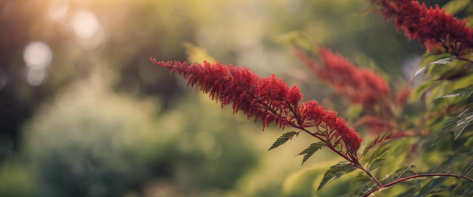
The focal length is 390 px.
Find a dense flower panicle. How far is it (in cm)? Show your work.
Position in the image: (261, 98)
Edge pixels: (150, 58), (361, 139)
Size in the image = √((361 - 150)² + (139 - 58)²) = 226 px
Real size ≈ 17.3 cm
Distance = focal length · real size / size in the image = 390 · 17.3 / 226 = 29.9 cm
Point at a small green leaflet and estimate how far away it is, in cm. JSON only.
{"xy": [434, 62], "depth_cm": 30.0}
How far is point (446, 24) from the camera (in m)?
0.341
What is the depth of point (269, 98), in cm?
29.2
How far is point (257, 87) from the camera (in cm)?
29.0
